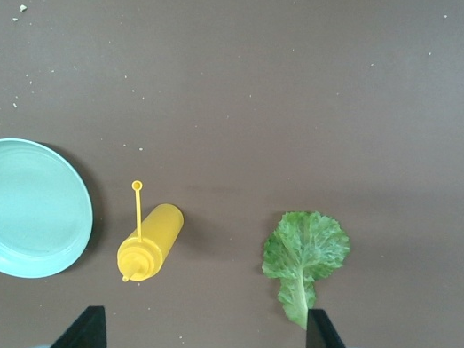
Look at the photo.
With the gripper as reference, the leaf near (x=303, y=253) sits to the right.
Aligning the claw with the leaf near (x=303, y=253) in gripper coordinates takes 11.2 cm to the right and 6.1 cm down.
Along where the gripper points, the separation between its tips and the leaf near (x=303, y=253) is 30.3 cm.
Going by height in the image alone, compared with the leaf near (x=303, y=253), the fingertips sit lower.
